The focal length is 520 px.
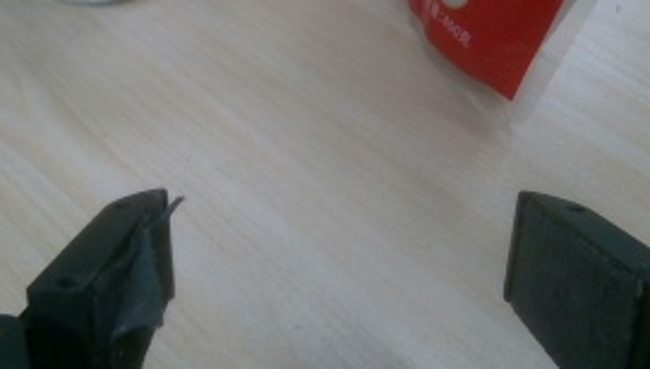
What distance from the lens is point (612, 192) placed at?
17.8 cm

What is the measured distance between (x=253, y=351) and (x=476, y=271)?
6.9 centimetres

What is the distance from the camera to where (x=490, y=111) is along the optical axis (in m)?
0.194

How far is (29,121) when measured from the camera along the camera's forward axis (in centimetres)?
17.5

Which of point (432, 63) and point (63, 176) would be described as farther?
point (432, 63)

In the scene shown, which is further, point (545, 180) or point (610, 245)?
point (545, 180)

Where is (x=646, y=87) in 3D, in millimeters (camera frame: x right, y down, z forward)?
(124, -38, 209)

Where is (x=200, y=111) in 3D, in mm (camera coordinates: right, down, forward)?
(-45, -26, 183)

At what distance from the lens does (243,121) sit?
7.19 inches

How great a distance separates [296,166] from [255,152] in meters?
0.015

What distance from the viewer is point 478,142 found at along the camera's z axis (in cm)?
18.6

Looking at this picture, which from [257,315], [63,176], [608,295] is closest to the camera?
[608,295]

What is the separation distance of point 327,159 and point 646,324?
0.386 feet

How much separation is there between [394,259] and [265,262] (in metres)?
0.038

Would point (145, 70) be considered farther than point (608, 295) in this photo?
Yes

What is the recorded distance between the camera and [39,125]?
174mm

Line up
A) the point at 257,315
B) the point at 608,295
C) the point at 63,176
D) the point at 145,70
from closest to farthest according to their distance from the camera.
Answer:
1. the point at 608,295
2. the point at 257,315
3. the point at 63,176
4. the point at 145,70

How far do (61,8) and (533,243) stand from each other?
20.3 centimetres

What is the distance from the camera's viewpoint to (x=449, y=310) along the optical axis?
0.488ft

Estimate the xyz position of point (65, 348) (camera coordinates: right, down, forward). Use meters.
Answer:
(-0.033, 0.021, 0.064)

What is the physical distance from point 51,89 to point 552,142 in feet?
0.593

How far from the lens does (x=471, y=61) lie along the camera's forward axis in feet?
0.610

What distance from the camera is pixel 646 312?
0.069 metres
